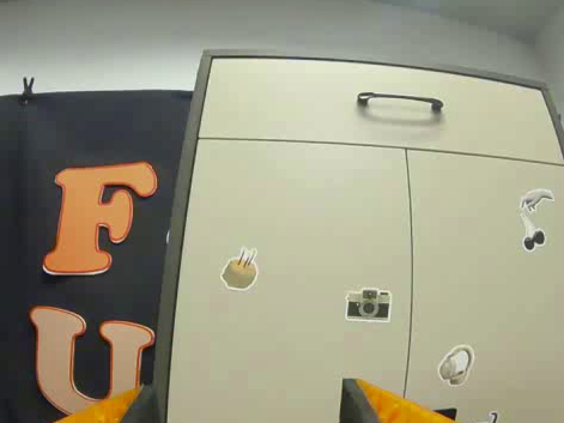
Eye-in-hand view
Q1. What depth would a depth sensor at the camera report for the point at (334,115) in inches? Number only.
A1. 19.2

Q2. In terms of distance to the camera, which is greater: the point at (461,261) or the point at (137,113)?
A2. point at (137,113)

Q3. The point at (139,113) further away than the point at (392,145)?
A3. Yes.

